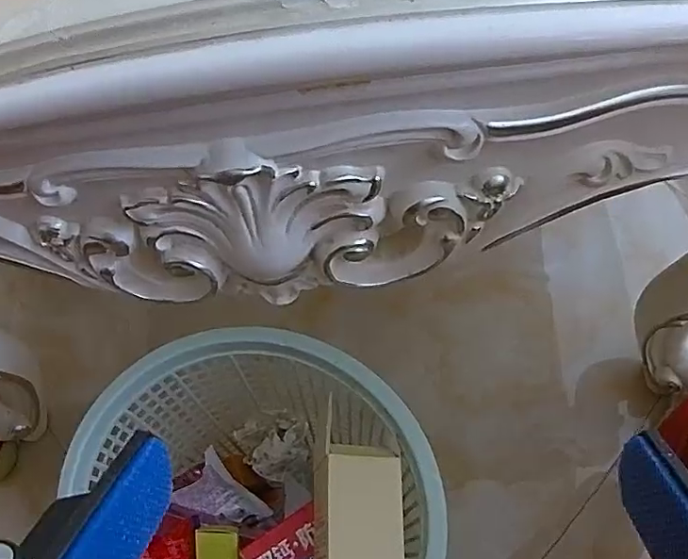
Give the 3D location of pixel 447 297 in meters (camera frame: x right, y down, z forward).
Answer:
(0.114, 0.020, 0.637)

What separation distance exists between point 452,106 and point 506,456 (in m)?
0.423

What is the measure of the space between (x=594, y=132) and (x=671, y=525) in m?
0.217

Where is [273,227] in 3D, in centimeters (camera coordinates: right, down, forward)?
(-3.4, -2.5, 27.4)

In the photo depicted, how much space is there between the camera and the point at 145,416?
0.389m

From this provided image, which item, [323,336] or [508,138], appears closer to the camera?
[508,138]

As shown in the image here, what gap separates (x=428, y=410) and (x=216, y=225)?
0.370m

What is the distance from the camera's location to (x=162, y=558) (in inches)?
12.72

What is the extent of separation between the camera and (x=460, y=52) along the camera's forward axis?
0.161 m

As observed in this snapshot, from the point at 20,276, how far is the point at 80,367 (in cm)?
18.4

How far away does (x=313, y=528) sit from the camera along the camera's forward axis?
1.100 ft

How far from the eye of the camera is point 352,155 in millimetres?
243

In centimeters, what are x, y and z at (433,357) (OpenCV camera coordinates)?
(9.3, 8.3, 60.2)

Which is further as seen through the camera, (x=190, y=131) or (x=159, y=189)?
(x=159, y=189)

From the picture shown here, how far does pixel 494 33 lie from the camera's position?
6.18 inches

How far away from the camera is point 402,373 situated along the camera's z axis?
595 millimetres

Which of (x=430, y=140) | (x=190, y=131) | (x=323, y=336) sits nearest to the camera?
(x=190, y=131)

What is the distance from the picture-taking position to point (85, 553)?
0.252 ft

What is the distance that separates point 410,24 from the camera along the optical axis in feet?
0.511

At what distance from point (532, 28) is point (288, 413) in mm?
342

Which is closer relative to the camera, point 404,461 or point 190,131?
point 190,131

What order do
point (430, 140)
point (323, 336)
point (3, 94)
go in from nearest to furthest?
point (3, 94), point (430, 140), point (323, 336)

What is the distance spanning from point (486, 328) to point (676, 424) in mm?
234
